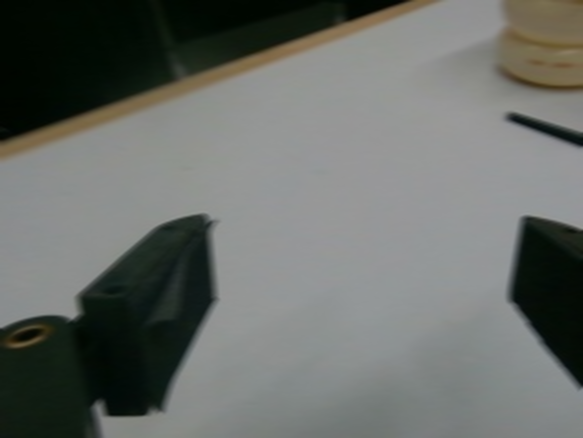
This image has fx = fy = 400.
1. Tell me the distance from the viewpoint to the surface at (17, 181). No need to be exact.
Somewhere near 33 cm.
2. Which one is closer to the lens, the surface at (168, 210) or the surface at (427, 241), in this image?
The surface at (427, 241) is in front.
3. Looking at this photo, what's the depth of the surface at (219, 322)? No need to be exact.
Somewhere near 19 cm.
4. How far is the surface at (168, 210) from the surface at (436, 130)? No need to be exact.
They're about 20 cm apart.
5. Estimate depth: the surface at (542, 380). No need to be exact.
15 cm or so.
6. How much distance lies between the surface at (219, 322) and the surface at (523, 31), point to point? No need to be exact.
30 cm or so.
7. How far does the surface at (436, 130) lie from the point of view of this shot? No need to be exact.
That's 29 cm.
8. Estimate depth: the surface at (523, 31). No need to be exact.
29 cm, roughly.
